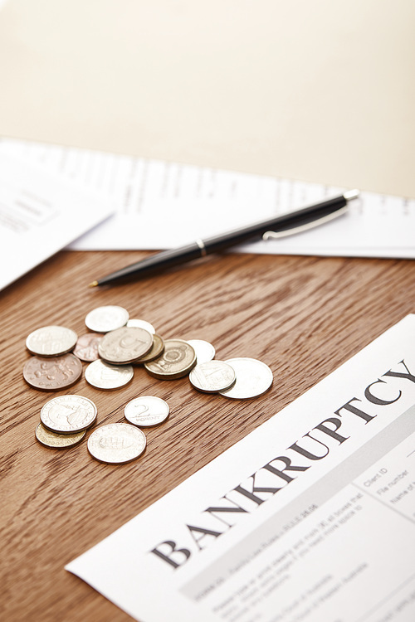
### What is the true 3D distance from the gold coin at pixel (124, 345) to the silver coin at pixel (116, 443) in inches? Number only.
2.0

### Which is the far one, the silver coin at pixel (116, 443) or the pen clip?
pen clip

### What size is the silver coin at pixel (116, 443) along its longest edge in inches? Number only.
0.8

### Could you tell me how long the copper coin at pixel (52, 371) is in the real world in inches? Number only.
0.9

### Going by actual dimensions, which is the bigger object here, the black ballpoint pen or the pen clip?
black ballpoint pen

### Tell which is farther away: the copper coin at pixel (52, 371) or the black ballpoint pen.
black ballpoint pen

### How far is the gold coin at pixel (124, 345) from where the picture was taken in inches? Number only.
15.0

